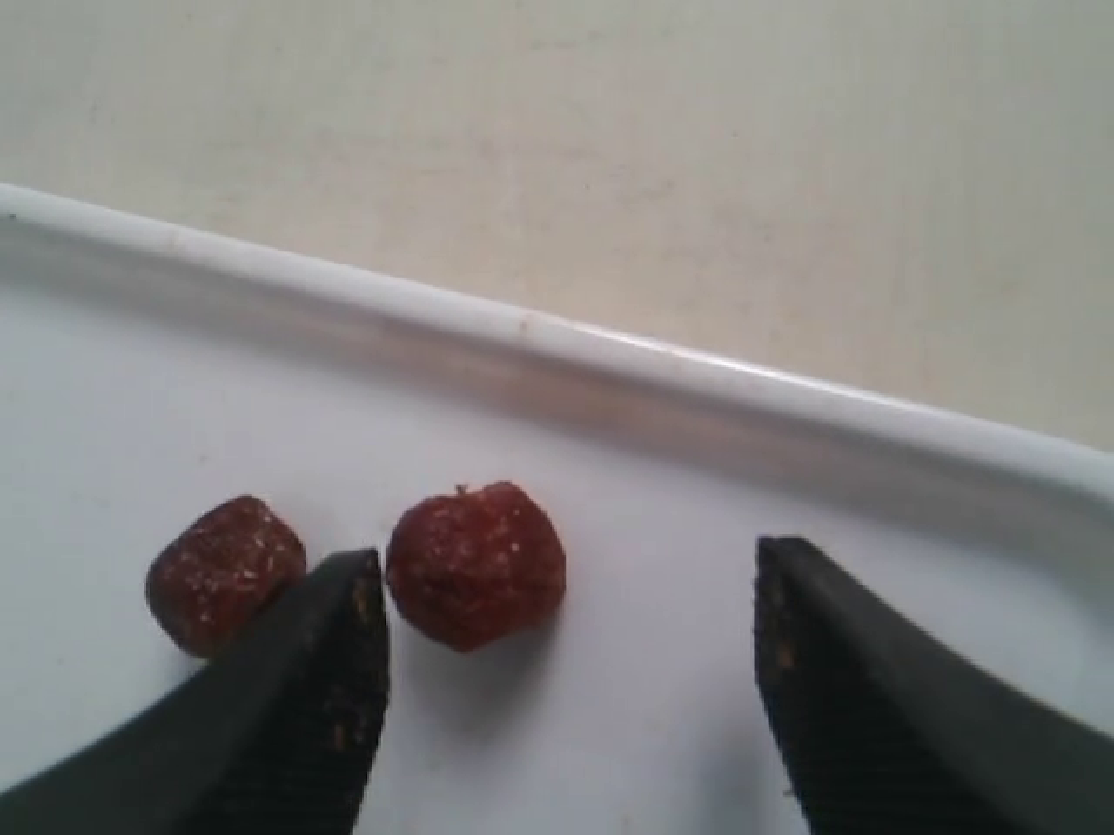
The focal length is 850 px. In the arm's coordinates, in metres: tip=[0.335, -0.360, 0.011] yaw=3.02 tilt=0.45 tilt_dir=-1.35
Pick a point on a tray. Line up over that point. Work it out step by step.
Tray: pixel (187, 369)
Spot straight below the gripper: (589, 573)
Gap right in the picture ≈ -0.078 m
Gap up in the picture ≈ 0.036 m
Picture right, in the arm's axes = (cos(yaw), sin(yaw)) = (cos(3.02), sin(3.02)) = (-0.993, 0.121)
Picture up, in the arm's axes = (-sin(yaw), cos(yaw)) = (-0.121, -0.993)
Move = gap right * picture right + gap up * picture up = -0.078 * (-0.993, 0.121) + 0.036 * (-0.121, -0.993) = (0.073, -0.045) m
Target = tip + move = (0.335, -0.360) + (0.073, -0.045) = (0.408, -0.405) m
Length of the move = sqrt(0.073^2 + (-0.045)^2) = 0.086 m
Lined up already (within 0.02 m)? 0.086 >= 0.02, so no
